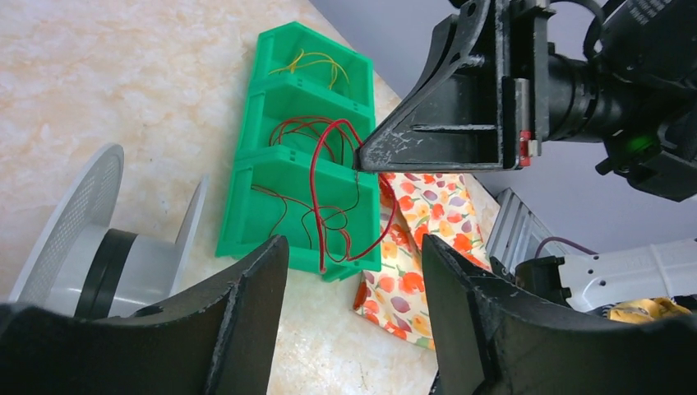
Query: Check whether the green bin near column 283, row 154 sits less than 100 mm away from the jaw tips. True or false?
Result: False.
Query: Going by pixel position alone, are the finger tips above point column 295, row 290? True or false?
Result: True.
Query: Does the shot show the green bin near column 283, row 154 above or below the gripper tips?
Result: Above.
